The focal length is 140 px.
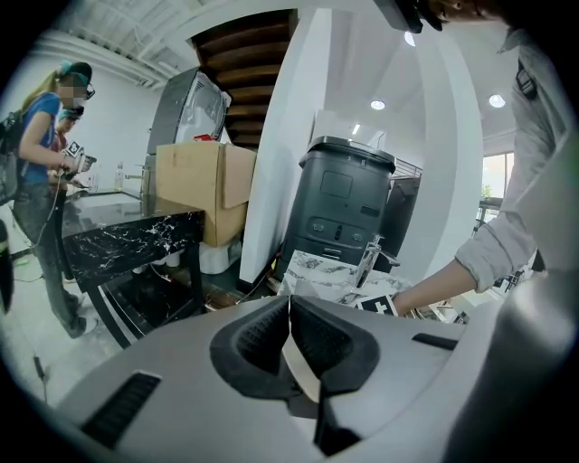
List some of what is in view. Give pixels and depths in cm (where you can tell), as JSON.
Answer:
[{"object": "cardboard box", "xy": [204, 185], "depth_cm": 51.6}, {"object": "faucet", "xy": [370, 261], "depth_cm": 36.7}, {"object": "dark grey bin", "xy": [348, 212], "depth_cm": 72.4}, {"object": "black marbled table", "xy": [128, 240]}]

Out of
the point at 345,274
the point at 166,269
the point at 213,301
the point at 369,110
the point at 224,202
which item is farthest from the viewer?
the point at 369,110

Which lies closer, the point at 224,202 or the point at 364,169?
the point at 224,202

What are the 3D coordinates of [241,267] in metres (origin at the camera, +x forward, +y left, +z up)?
(0.836, 0.310, -0.250)

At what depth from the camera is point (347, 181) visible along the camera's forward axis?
2.266 feet

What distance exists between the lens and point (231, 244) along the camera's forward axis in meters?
1.12

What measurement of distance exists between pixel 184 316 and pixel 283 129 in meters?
1.15

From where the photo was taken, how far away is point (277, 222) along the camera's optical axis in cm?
104.9

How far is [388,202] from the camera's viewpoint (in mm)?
976

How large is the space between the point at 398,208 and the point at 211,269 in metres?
1.50

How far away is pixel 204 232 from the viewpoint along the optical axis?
2.003 feet

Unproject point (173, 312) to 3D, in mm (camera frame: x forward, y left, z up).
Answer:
(511, 597, -433)

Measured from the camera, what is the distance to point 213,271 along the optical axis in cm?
97.3

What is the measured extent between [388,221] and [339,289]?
0.89 metres

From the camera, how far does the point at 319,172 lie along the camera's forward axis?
716mm

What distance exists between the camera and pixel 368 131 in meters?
3.59

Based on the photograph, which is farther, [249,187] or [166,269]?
[166,269]

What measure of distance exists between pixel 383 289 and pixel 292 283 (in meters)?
0.35
